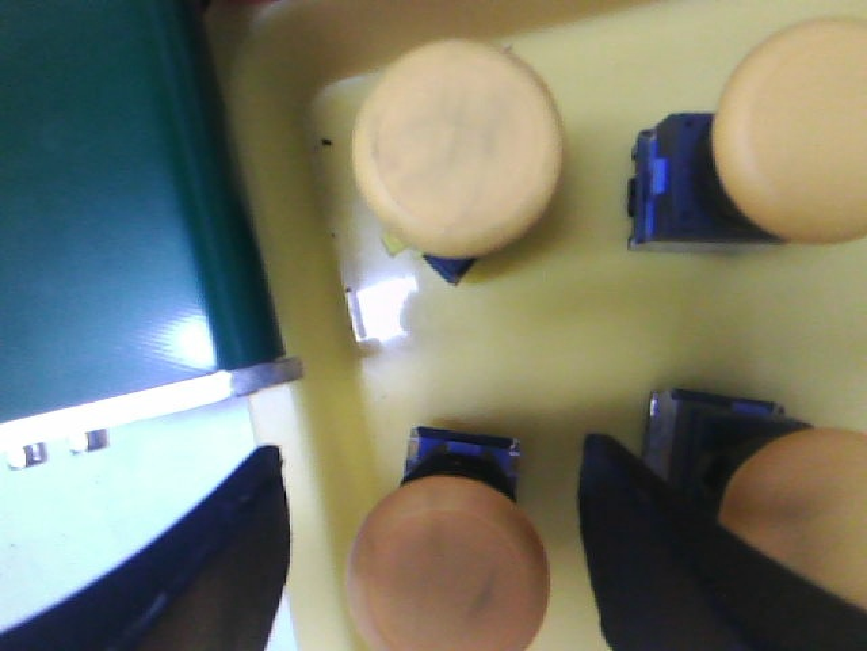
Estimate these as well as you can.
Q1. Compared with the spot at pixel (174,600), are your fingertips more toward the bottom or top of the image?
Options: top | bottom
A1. top

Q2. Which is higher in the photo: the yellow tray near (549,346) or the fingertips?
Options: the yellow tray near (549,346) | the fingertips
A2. the yellow tray near (549,346)

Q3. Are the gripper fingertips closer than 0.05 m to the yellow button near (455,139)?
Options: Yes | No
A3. No

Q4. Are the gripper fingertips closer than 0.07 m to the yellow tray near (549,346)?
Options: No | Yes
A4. No

